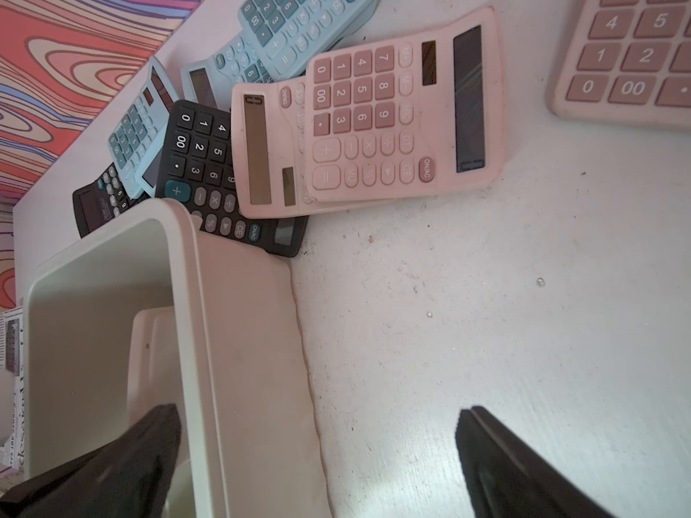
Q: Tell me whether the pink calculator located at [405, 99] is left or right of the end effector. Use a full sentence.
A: The side of the gripper that the pink calculator located at [405, 99] is on is the right.
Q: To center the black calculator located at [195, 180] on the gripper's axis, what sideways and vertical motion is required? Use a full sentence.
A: The sideways and vertical offset from the gripper's axis to the black calculator located at [195, 180] is 5.0 in to the left and 1.0 in up.
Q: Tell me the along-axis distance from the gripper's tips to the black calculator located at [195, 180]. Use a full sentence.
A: To be level with the black calculator located at [195, 180], the gripper must still advance 8.8 in.
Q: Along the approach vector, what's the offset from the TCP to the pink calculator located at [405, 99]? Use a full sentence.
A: Looking down the gripper's axis, the fingertips are behind the pink calculator located at [405, 99] by 7.5 in.
